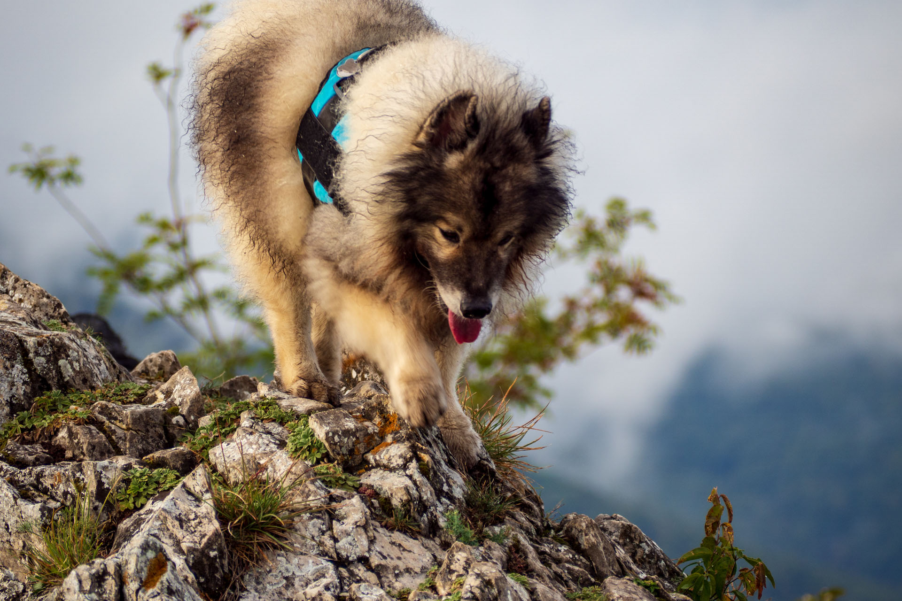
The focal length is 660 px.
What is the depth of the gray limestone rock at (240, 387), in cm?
515.6
